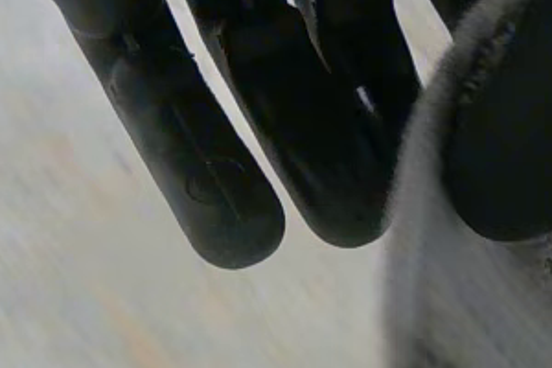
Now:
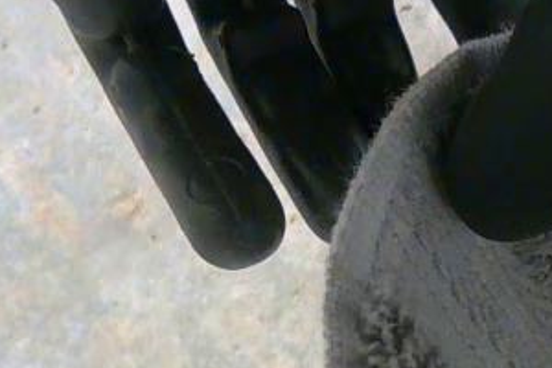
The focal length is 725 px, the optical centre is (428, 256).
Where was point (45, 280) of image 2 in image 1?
out of view
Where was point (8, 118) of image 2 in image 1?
[254, 362]
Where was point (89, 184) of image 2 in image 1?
out of view
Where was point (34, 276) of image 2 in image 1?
out of view
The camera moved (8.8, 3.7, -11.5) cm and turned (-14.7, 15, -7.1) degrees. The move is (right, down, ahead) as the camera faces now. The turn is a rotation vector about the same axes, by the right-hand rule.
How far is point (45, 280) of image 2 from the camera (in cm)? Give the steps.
Same point in image 1: out of view, so can't triangulate
Depth ≈ 61.5 cm
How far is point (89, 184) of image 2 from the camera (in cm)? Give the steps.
Same point in image 1: out of view, so can't triangulate
Depth ≈ 62.8 cm
